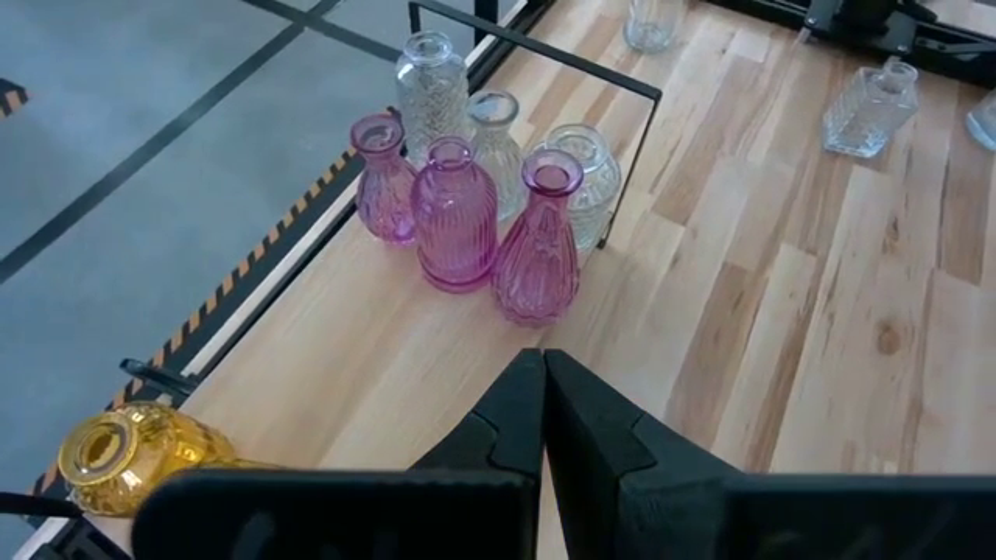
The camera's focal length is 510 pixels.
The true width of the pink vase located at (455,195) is 5.6 cm.
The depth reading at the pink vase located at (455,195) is 33.0 cm.
